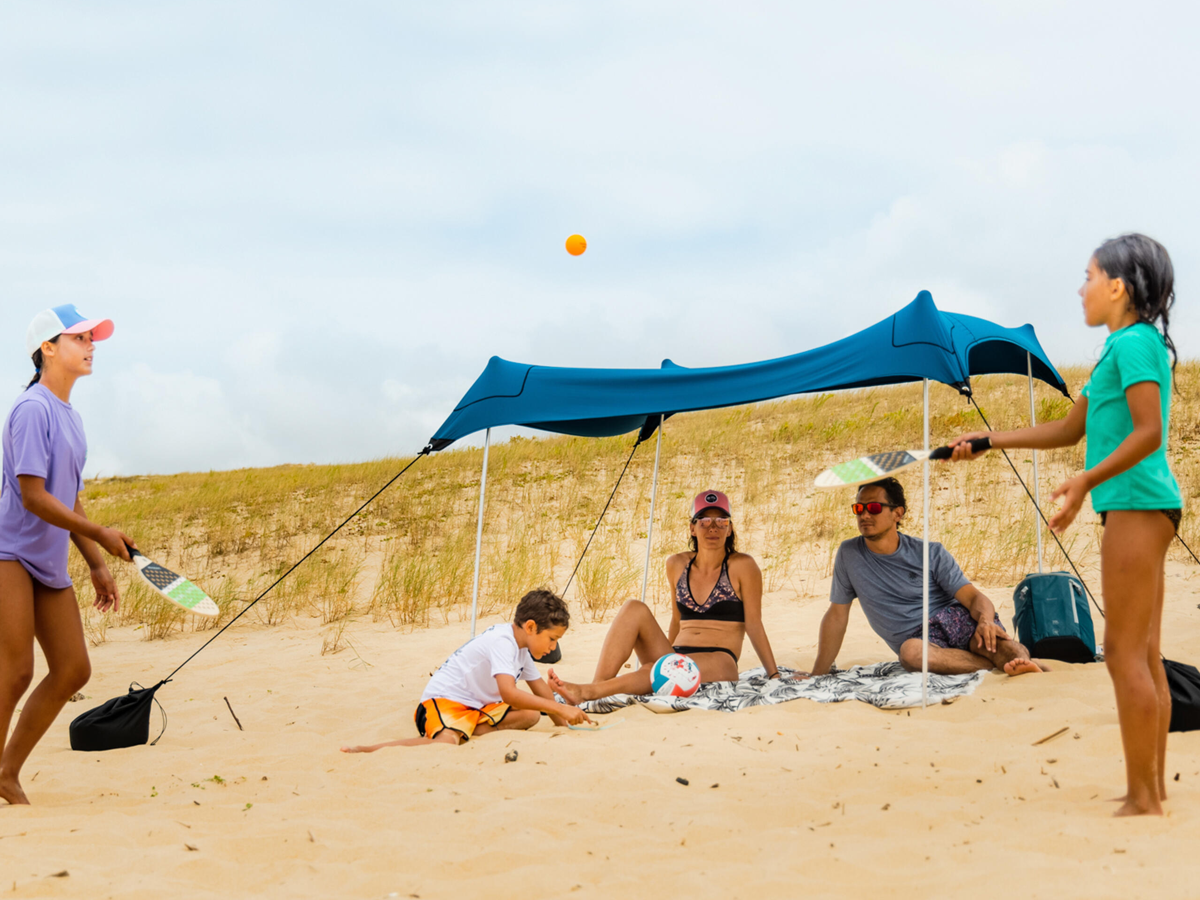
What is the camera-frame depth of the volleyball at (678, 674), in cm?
618.8
